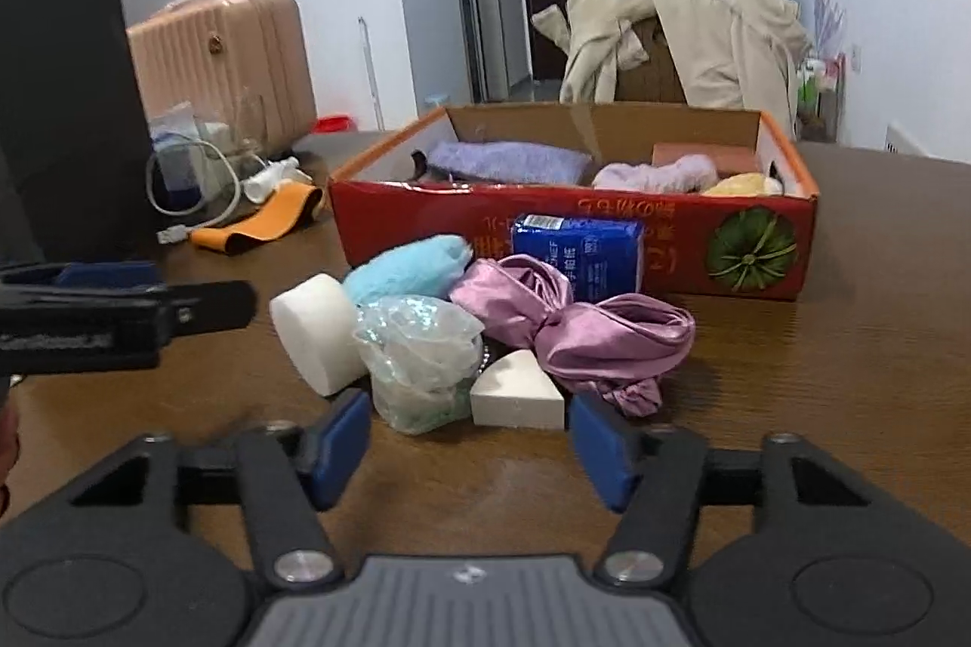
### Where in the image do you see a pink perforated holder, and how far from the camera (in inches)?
not in this picture

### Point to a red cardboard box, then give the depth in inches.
[690, 243], 13 inches

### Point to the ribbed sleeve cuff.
not in view

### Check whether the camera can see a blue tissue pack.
yes

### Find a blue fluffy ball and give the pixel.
[410, 269]

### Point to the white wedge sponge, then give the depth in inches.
[516, 397], 10 inches

